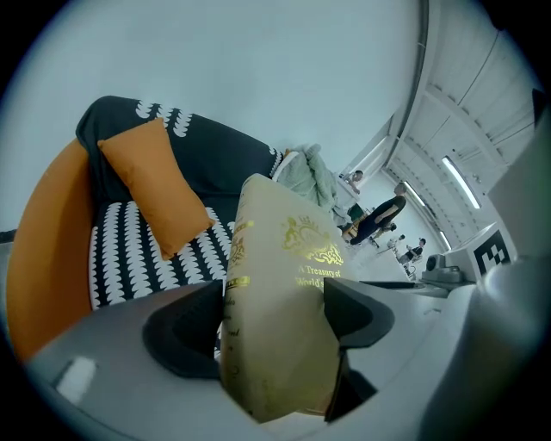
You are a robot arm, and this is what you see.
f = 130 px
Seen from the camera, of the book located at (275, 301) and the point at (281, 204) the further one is the point at (281, 204).
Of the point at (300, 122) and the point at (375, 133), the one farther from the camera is the point at (375, 133).
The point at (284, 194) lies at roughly 134 mm from the camera.
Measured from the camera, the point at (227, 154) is 505 mm away.
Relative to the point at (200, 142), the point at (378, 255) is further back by 3409 mm.
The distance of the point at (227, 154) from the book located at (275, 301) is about 579 mm.
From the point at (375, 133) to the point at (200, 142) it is 2352 mm.
